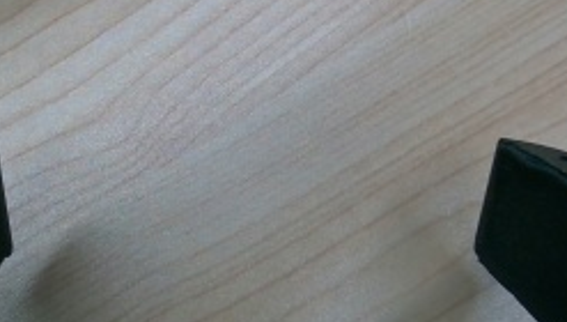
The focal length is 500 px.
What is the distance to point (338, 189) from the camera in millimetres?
111

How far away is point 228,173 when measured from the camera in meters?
0.110

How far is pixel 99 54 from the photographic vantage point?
118mm

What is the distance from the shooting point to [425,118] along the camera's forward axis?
4.72 inches

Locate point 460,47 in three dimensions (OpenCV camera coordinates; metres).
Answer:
(0.042, -0.027, 0.129)

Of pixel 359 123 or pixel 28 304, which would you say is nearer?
pixel 28 304

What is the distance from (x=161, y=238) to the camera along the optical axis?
103 millimetres

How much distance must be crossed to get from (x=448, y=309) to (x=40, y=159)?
0.302 feet

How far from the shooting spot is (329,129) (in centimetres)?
11.6

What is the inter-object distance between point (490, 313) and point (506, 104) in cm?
4.8

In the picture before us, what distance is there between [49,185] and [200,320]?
0.045m

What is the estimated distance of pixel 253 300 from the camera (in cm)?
10.0

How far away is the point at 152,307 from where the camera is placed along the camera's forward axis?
0.097 m

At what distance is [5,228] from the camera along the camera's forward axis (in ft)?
0.258

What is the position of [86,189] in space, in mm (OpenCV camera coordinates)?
(-44, 6, 105)

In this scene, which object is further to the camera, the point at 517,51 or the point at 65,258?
the point at 517,51

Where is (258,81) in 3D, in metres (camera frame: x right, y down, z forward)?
(-0.006, -0.019, 0.119)

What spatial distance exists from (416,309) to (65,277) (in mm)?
71

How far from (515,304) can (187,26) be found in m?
0.095

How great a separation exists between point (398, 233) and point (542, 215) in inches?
1.32

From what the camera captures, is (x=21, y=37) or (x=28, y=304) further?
(x=21, y=37)
